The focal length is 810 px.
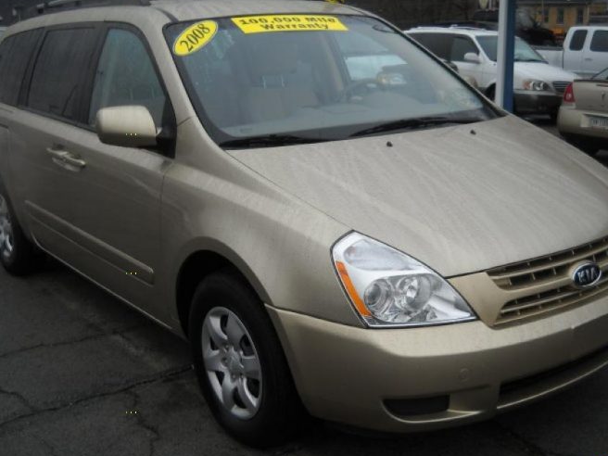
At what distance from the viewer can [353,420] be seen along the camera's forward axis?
2.75 m

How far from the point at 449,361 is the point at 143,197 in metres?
1.64

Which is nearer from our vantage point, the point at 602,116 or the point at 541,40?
the point at 602,116

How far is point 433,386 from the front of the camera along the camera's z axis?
2.60 m

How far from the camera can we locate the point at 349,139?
340cm

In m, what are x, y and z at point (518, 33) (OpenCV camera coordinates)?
(7.55, -6.84, 28.56)

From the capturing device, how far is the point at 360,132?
11.4 ft

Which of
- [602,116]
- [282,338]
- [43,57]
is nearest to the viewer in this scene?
[282,338]

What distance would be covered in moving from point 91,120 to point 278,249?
1779mm

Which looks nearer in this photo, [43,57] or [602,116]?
[43,57]

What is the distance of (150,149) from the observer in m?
3.57

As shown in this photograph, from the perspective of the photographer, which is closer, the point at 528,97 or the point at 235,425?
the point at 235,425

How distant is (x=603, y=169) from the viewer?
3618 mm

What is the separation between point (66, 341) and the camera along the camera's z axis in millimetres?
4412

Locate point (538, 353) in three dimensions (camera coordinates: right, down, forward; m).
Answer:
(0.78, 0.42, 2.70)

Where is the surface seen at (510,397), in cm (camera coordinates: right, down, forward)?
(70, 58, 278)

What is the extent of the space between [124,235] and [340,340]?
152cm

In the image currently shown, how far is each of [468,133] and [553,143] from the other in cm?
46

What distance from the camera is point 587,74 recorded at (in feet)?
63.3

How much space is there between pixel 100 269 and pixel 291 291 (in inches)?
66.7

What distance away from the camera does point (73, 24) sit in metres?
4.58

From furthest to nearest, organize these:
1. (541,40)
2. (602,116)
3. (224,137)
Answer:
(541,40) > (602,116) > (224,137)

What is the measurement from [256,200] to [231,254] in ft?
0.71
